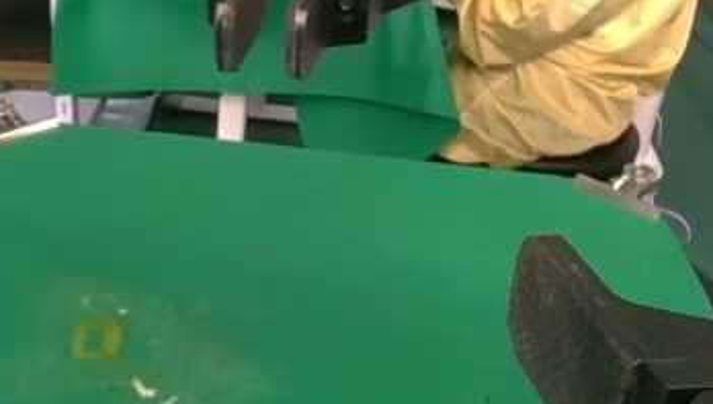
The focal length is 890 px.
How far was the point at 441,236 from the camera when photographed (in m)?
0.751

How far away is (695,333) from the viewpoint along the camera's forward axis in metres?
0.136

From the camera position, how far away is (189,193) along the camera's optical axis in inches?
29.07

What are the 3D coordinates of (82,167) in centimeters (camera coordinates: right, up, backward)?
(-23.7, 3.0, -74.7)

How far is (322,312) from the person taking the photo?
0.641m

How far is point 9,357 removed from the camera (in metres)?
0.544

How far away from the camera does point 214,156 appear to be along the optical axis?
797 millimetres

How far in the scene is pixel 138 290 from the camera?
625 mm

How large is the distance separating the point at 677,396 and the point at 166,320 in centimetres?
51.3

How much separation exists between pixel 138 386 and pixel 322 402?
11.7cm

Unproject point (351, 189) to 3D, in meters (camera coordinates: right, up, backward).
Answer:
(-0.008, 0.011, -0.790)

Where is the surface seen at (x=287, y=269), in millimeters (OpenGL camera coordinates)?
(-54, -51, -676)

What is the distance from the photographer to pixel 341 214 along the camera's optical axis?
0.753m

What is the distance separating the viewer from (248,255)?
68.4 centimetres
